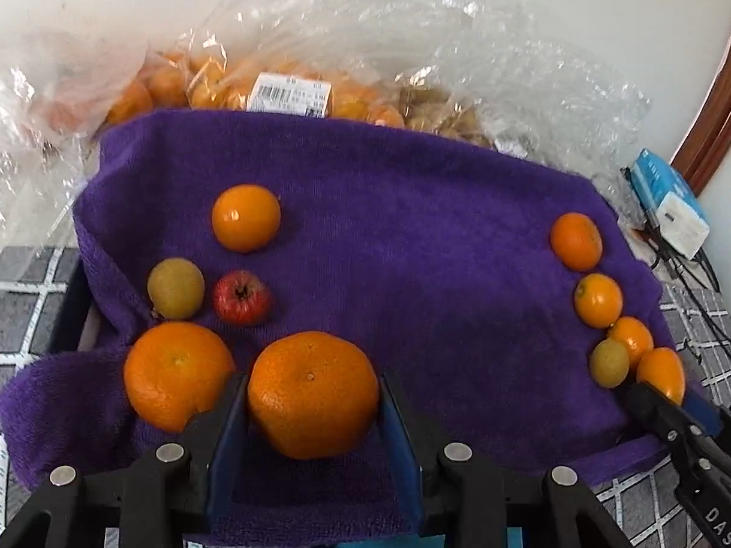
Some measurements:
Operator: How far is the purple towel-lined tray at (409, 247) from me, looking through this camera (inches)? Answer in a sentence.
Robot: The depth of the purple towel-lined tray at (409, 247) is 7.7 inches.
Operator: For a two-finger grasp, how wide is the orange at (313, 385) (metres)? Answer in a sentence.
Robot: Edge to edge, the orange at (313, 385) spans 0.040 metres.
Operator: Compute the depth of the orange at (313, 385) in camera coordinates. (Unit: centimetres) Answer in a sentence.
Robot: From where the picture was taken, the orange at (313, 385) is about 10.4 centimetres away.
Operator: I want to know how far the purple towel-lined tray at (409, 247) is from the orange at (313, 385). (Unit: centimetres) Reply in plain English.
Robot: Straight-line distance, the purple towel-lined tray at (409, 247) to the orange at (313, 385): 11.7 centimetres.
